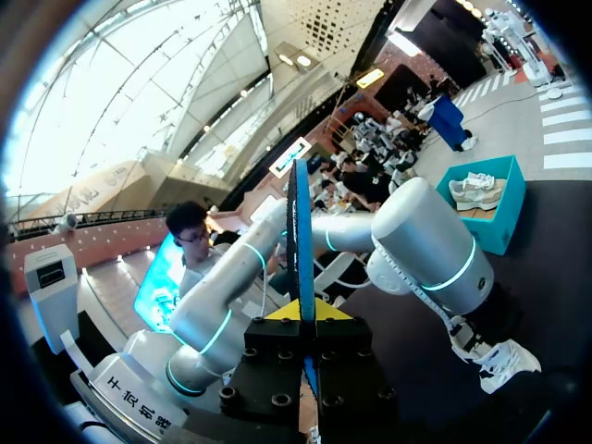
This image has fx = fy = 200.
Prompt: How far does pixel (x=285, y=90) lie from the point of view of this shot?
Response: I'd say 537.5 cm.

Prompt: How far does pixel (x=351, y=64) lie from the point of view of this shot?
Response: I'd say 512.6 cm.

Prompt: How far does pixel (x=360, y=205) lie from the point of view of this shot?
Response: I'd say 267.3 cm.

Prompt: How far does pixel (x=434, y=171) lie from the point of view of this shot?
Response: I'd say 275.3 cm.

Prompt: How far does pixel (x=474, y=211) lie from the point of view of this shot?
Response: I'd say 55.4 cm.

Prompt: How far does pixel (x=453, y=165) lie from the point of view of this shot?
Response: I'd say 227.5 cm.

